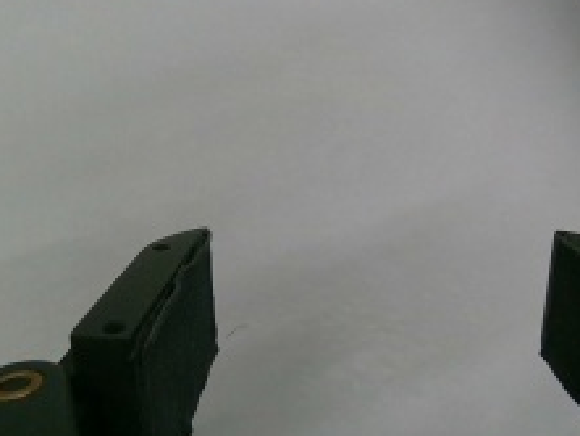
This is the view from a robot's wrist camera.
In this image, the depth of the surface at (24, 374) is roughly 6.9 cm.
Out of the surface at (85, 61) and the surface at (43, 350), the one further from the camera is the surface at (85, 61).
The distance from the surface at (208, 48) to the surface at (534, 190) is 10.1 cm.
